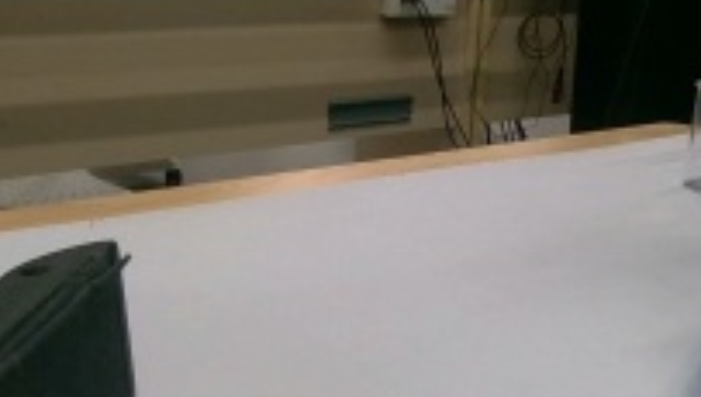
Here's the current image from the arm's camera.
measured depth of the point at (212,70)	152cm
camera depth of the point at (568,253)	41cm
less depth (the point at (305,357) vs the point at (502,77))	the point at (305,357)
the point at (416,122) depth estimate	176cm
